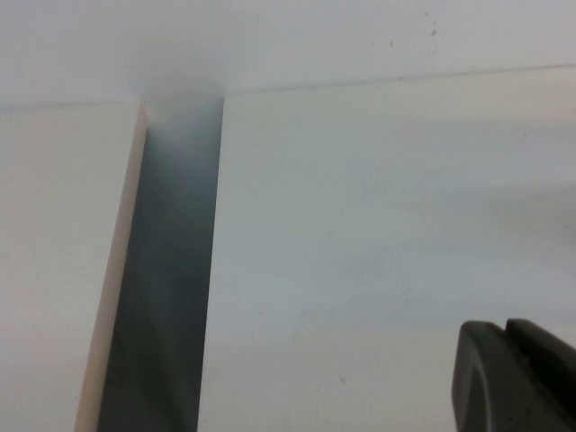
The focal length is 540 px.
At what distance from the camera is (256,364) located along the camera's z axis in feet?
1.008

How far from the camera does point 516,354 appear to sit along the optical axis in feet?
0.308

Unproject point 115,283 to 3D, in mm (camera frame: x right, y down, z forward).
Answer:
(-121, 43, 392)

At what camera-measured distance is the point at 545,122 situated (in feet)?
1.627

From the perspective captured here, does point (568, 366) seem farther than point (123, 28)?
No

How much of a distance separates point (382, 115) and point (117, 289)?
0.299 meters

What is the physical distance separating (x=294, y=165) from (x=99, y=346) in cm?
22.2

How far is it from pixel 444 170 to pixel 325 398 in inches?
9.35

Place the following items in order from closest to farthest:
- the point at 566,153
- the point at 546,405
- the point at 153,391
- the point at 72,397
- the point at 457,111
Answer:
the point at 546,405
the point at 72,397
the point at 566,153
the point at 457,111
the point at 153,391

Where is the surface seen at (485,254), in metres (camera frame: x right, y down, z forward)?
(0.134, 0.021, 0.364)

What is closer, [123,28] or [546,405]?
[546,405]

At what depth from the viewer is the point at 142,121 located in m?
0.594

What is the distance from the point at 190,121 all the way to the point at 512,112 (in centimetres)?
33.6

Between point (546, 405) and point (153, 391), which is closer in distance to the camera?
point (546, 405)

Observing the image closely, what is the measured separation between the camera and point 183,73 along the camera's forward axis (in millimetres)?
580

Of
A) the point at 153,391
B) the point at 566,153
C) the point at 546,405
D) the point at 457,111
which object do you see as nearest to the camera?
the point at 546,405

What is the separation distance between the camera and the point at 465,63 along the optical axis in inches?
22.99

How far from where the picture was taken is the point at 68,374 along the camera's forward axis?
0.313 meters

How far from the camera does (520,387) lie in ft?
0.274

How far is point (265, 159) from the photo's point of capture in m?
0.482

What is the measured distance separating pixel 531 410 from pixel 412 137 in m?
0.438

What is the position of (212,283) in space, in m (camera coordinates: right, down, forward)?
(-0.048, 0.040, 0.360)

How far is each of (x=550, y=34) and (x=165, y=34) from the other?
39.6cm
